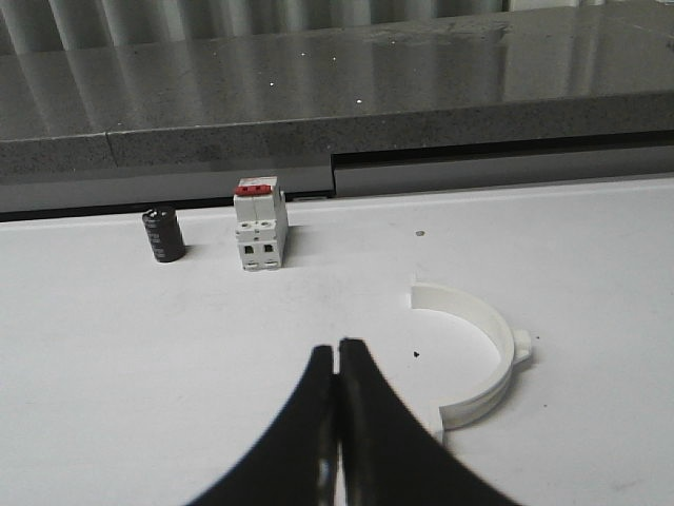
If I pad the canvas so the black cylinder located at (160, 220) ends up centred, which side needs no padding, right or left? -> right
Seen from the wrist camera, if the black cylinder located at (160, 220) were carried over to a box held by the gripper, which way would the black cylinder located at (160, 220) move, left or right? -> right
If the right side of the image is trimmed away right up to the gripper, is the white breaker removed? -> no
